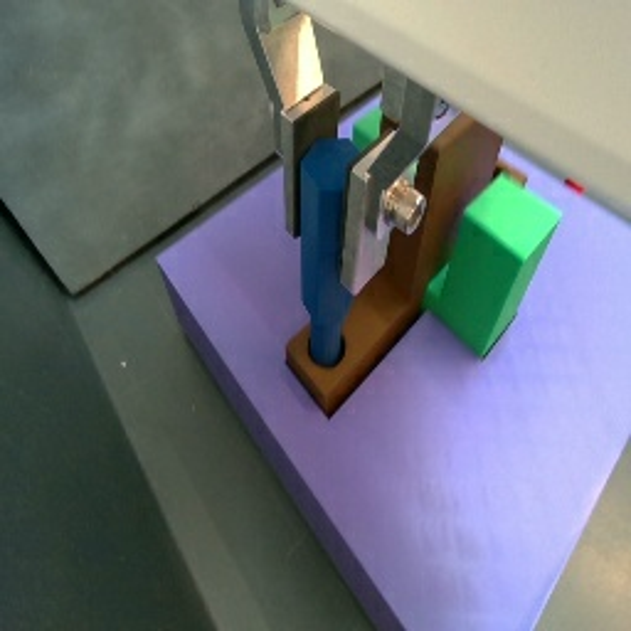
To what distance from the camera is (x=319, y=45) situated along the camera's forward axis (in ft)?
1.244

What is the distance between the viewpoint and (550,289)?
0.216 metres

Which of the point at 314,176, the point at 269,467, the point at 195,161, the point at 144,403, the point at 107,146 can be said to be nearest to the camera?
the point at 314,176

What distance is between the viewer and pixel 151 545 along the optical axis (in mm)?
192

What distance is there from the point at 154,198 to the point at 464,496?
278mm

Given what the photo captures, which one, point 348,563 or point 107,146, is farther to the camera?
point 107,146

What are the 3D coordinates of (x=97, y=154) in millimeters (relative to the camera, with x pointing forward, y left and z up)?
(294, 162, 95)

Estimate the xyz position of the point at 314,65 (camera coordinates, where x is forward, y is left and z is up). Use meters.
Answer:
(0.130, -0.002, 0.064)

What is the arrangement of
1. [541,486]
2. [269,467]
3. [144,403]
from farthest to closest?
[144,403], [269,467], [541,486]

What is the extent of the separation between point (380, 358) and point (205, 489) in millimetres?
116

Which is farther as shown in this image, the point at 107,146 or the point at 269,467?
the point at 107,146

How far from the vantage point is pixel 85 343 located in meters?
0.275

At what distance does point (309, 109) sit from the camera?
128 mm

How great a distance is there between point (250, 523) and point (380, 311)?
11.4 centimetres

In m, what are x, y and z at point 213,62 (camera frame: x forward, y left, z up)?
(0.332, 0.082, 0.166)

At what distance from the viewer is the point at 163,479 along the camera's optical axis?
0.749 feet

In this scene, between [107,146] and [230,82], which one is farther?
[230,82]

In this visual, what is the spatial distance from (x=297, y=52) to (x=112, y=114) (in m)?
0.236

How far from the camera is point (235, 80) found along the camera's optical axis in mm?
342

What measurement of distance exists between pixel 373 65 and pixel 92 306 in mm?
328

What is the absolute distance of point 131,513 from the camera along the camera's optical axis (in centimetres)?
19.4

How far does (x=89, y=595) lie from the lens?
138mm

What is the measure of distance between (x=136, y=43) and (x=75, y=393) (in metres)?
0.214
